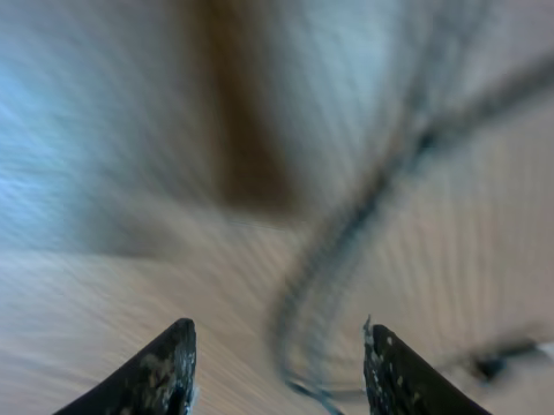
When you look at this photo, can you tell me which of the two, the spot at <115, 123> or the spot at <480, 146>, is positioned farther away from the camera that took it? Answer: the spot at <480, 146>
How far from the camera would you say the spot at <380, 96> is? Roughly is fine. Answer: 3 inches
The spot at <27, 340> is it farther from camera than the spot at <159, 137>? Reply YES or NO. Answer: YES
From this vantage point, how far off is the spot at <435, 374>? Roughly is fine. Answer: 3 inches
